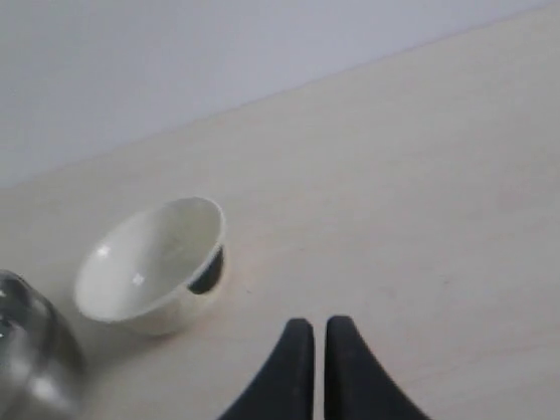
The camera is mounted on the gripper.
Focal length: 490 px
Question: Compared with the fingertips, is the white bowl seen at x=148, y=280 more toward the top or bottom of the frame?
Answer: The white bowl seen at x=148, y=280 is closer to the top edge than the fingertips.

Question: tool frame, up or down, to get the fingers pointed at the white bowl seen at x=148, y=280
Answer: You'd move down.

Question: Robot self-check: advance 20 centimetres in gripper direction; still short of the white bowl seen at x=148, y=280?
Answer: Yes.

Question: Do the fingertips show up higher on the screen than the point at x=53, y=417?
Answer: Yes.

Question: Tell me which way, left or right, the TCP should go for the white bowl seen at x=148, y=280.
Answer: Looks like left.

